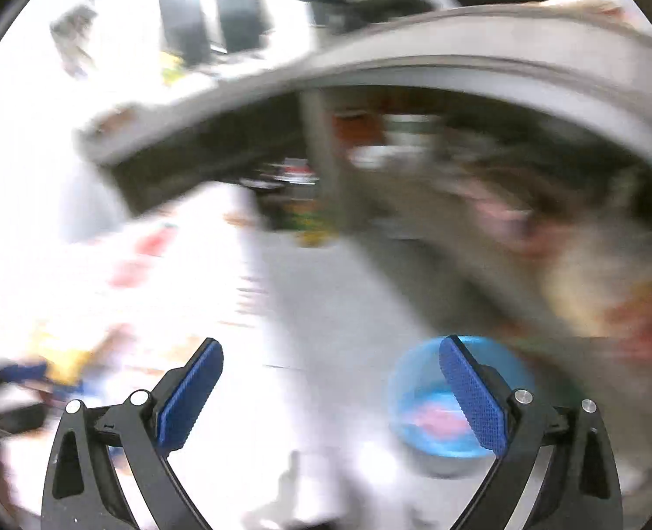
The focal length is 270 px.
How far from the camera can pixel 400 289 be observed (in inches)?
35.51

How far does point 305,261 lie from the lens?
43.91 inches

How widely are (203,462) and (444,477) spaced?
1.825 ft

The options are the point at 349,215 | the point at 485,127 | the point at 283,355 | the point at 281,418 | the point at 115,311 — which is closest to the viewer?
the point at 281,418

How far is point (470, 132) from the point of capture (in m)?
0.593

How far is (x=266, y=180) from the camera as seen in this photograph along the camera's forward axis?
1163mm

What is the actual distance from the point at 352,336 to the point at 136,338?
2.043 ft

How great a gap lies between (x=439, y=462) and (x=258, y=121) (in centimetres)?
155.4

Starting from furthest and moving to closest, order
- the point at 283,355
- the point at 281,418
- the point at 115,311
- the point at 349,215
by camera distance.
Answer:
the point at 349,215 → the point at 115,311 → the point at 283,355 → the point at 281,418

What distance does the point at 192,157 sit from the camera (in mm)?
1236

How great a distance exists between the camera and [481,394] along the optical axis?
70 millimetres

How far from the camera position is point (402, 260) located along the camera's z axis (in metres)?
1.010

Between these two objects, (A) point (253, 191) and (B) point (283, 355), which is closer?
(B) point (283, 355)

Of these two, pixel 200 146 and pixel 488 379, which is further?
pixel 200 146

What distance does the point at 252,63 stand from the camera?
1231mm

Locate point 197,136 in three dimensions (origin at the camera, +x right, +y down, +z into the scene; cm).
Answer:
(-66.7, -66.3, 117.1)

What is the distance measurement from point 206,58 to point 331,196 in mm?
1223

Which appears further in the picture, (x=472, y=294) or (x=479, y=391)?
(x=472, y=294)

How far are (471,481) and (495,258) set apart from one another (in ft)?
1.667

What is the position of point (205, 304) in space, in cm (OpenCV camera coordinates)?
(-15.0, 4.9, 31.0)

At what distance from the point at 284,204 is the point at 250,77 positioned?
0.593 meters

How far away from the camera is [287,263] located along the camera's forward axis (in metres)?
1.124

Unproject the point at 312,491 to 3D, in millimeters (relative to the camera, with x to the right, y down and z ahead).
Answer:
(-11, 168, 148)
